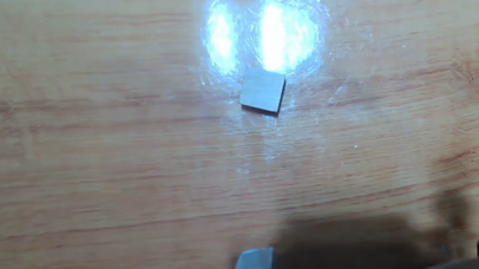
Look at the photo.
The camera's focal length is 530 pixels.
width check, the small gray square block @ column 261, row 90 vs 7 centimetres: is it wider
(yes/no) No
